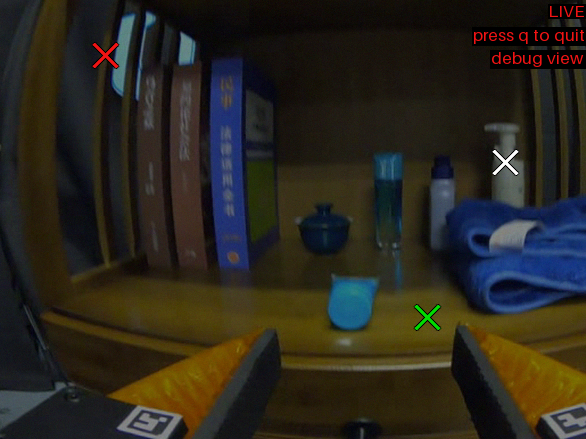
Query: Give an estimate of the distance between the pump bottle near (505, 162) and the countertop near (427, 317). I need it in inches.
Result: 11.3
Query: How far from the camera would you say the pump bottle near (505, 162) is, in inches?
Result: 16.4
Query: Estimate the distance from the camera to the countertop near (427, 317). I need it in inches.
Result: 10.3
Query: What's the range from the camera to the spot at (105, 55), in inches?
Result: 12.9
